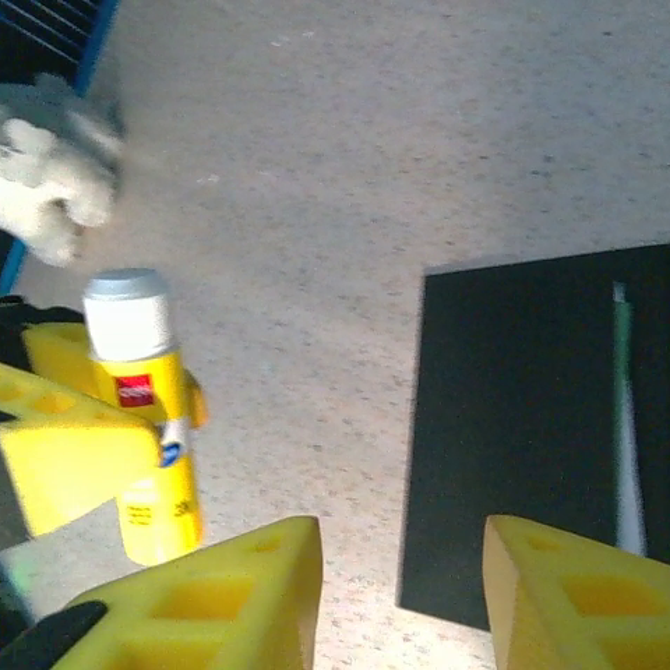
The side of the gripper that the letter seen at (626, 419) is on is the right.
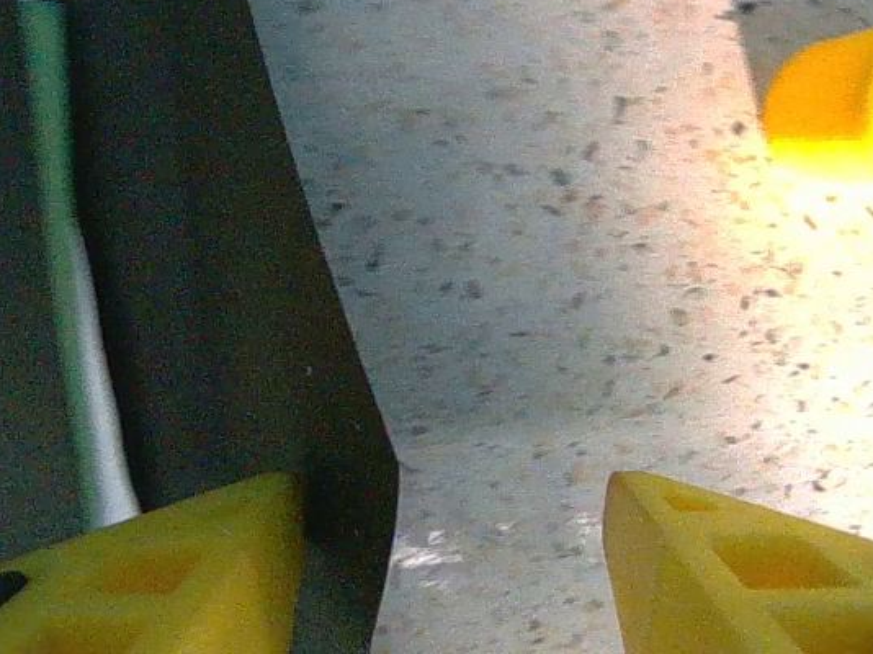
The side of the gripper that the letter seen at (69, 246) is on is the left.
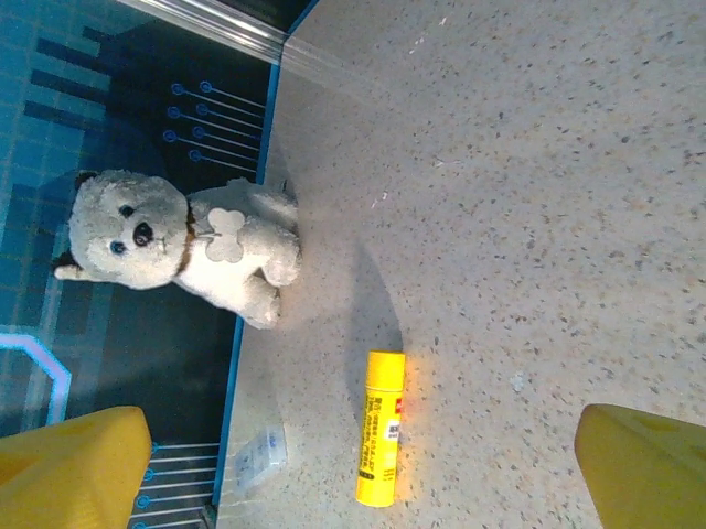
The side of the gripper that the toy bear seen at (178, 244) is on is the left.
